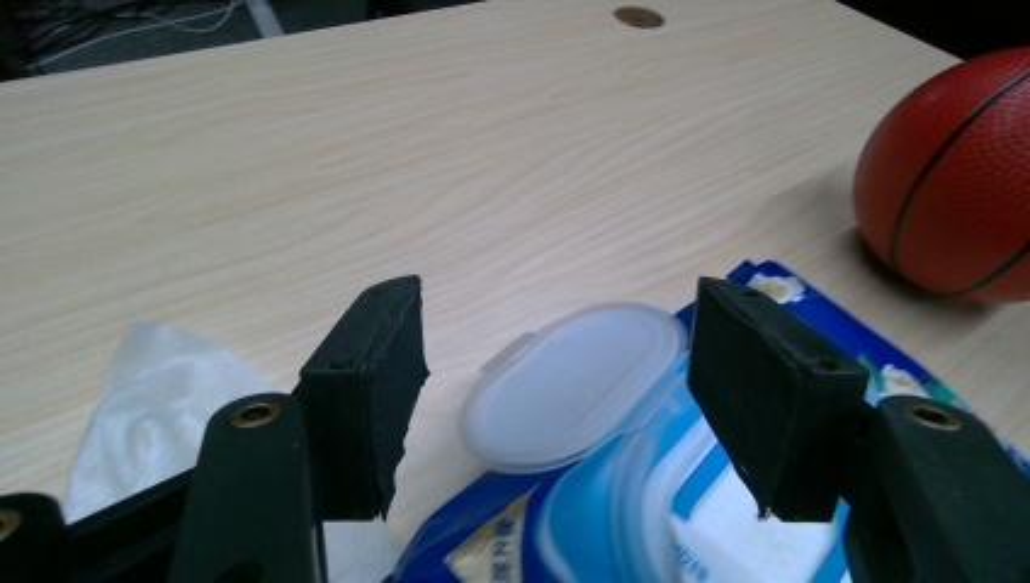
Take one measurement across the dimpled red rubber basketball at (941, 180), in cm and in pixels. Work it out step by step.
Physical span ≈ 11.1 cm
Endpoints: (941, 74), (941, 292)
Span in pixels = 292 − 74 = 218 px
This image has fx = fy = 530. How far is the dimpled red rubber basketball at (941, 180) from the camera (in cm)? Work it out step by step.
Depth = focal length × physical span ÷ span in pixels = 530 × 11.1 ÷ 218 = 27.0 cm
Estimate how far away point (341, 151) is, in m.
0.337
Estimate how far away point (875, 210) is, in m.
0.285
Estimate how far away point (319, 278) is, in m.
0.269
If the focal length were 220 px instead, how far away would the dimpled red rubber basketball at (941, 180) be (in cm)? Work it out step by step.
Depth = focal length × physical span ÷ span in pixels = 220 × 11.1 ÷ 218 = 11.2 cm
